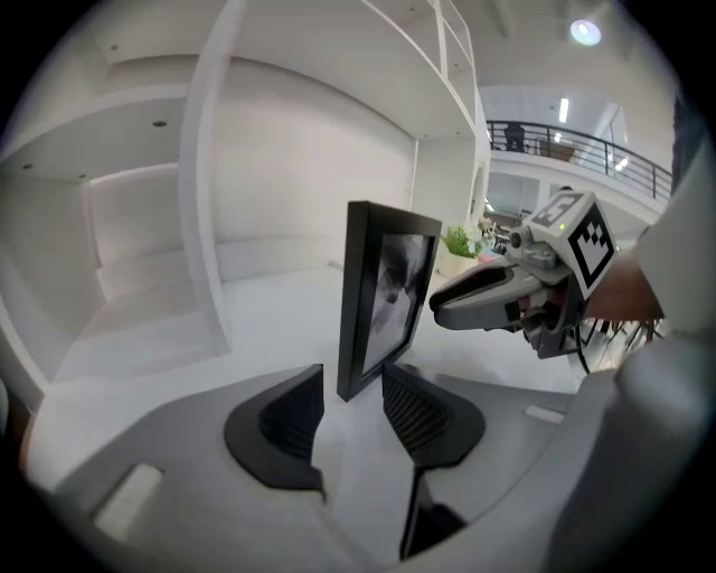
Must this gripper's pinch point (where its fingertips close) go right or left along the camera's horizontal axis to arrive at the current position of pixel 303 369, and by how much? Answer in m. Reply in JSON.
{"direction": "left", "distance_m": 0.038}

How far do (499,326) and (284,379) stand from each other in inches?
6.82

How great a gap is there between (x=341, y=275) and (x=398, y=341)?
27.4cm

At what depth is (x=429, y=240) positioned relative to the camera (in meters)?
0.152

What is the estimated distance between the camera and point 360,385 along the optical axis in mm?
139

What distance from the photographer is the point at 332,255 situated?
1.639 feet

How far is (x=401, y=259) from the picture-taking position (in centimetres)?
12.0

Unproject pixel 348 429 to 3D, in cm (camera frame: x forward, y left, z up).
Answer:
(11.1, 0.8, -11.7)

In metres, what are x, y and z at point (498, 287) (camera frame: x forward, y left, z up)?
(0.131, -0.131, -0.002)

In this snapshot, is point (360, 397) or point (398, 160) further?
point (398, 160)

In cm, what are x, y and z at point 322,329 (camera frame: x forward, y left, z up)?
(22.6, 4.9, -6.2)

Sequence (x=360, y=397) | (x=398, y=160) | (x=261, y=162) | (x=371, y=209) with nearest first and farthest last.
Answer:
1. (x=371, y=209)
2. (x=360, y=397)
3. (x=261, y=162)
4. (x=398, y=160)

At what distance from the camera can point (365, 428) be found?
11.4cm

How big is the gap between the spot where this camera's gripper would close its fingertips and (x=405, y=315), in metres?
0.074

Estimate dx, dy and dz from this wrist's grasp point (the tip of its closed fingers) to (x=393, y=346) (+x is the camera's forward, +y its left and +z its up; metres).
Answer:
(0.063, -0.030, -0.013)

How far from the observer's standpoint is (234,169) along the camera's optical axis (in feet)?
0.868

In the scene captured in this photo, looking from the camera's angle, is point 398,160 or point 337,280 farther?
point 398,160

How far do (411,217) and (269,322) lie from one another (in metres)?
0.224

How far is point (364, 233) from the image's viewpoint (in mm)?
83

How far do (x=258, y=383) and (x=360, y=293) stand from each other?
6.9 cm

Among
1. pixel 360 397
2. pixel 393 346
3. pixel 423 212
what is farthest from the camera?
pixel 423 212

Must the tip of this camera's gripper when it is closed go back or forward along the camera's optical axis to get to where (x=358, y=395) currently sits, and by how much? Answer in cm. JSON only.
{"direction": "forward", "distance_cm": 3.2}

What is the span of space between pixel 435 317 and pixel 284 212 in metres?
0.394

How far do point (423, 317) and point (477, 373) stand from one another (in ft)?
0.419

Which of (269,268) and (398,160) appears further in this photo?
(398,160)

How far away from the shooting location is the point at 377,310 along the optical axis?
0.120 m

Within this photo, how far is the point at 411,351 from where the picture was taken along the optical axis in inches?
7.89
